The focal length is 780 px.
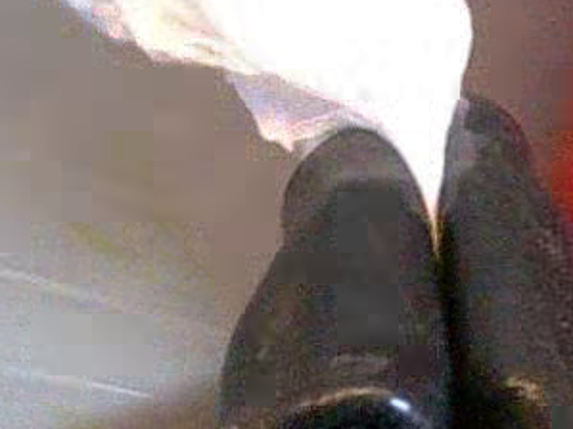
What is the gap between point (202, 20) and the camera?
0.088 metres

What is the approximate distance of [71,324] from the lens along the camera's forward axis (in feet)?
1.674

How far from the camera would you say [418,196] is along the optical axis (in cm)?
7.1

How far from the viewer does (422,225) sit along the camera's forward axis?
6.7 centimetres

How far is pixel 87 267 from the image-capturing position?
473 mm

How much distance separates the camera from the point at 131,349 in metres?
0.528

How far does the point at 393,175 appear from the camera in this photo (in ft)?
0.236

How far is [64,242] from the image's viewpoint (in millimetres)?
457
